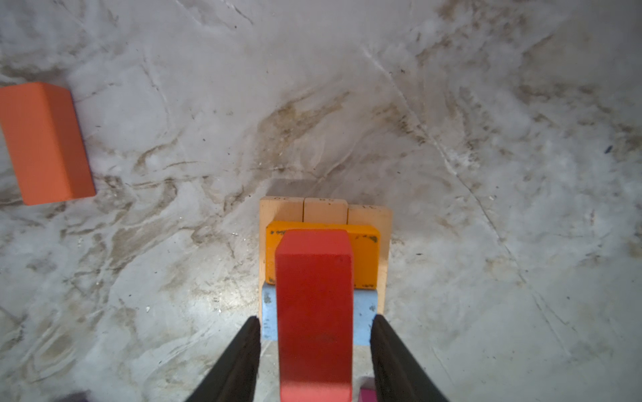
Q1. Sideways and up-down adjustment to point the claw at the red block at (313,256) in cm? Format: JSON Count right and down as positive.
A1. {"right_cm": 0.0, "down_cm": -3.4}

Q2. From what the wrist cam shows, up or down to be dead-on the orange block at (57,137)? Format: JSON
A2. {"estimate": "up"}

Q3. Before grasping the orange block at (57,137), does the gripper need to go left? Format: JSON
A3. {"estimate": true}

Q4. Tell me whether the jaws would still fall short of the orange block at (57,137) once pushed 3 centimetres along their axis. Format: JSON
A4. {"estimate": true}

